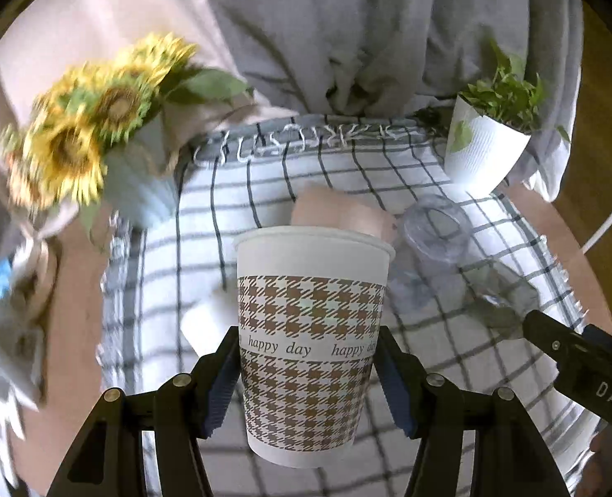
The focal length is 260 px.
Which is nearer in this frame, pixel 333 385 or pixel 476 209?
pixel 333 385

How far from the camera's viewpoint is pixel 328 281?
0.264 ft

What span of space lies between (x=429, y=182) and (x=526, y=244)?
0.207 metres

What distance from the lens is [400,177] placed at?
39.4cm

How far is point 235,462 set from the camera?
0.560ft

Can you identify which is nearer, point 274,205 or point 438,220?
point 438,220

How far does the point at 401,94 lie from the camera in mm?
369

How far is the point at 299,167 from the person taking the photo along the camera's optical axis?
1.336 ft

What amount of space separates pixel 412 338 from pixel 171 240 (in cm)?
33.4

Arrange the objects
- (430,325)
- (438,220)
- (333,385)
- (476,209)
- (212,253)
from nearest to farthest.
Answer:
1. (333,385)
2. (438,220)
3. (430,325)
4. (212,253)
5. (476,209)

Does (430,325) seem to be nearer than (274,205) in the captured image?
Yes

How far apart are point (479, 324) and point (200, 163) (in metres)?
0.495

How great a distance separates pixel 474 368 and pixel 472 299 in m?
0.088

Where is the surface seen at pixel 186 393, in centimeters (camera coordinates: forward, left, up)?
(6.5, 3.8, -4.5)

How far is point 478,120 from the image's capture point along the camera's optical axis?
0.272 meters

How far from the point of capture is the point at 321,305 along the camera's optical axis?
80 millimetres

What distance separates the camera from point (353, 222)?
26.2 centimetres

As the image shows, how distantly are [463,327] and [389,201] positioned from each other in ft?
0.675

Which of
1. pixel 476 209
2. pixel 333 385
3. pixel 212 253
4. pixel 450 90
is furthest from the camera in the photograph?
pixel 450 90

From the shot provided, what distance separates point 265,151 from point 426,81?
14.43 inches

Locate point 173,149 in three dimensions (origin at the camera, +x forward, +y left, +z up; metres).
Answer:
(0.308, 0.187, 0.143)

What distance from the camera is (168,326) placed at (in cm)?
25.2

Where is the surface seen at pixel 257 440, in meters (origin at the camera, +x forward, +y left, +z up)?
(0.086, 0.021, -0.082)
